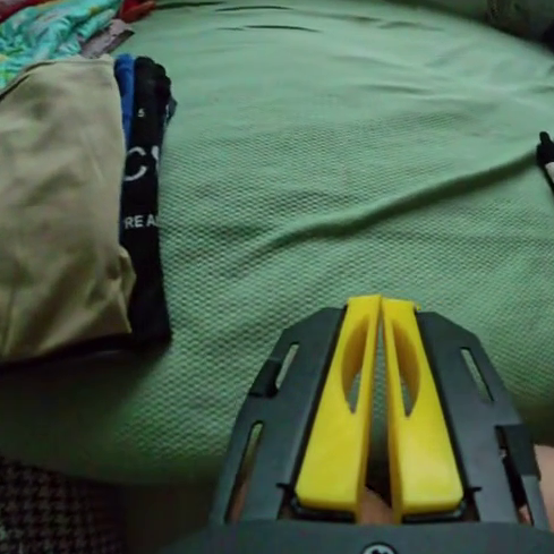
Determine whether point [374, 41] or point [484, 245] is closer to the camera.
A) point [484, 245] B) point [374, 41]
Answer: A)
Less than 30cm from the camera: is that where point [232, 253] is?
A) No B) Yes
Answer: A)
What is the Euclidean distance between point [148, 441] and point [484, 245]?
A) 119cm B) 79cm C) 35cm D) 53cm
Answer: D)
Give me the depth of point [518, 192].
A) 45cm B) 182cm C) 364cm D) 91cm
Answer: A)
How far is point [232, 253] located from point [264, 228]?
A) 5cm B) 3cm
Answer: A)
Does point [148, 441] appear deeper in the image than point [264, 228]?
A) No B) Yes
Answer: A)
